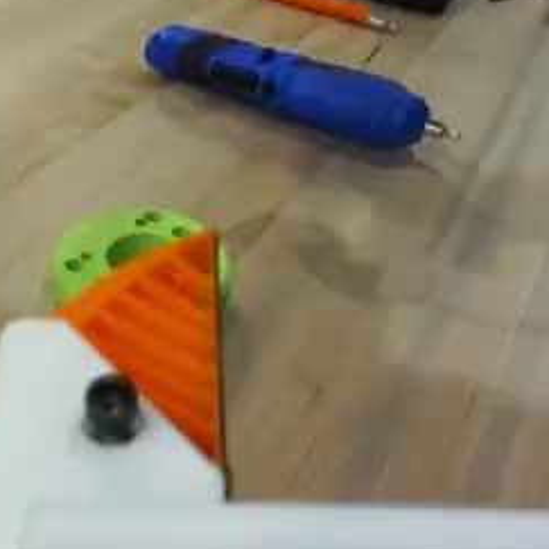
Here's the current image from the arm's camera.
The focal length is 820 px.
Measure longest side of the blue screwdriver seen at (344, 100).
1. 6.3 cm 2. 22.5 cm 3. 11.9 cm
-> 2
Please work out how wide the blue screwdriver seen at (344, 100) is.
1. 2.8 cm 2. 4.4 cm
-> 2
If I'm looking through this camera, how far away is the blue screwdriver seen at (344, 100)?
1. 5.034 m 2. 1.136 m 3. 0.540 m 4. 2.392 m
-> 3
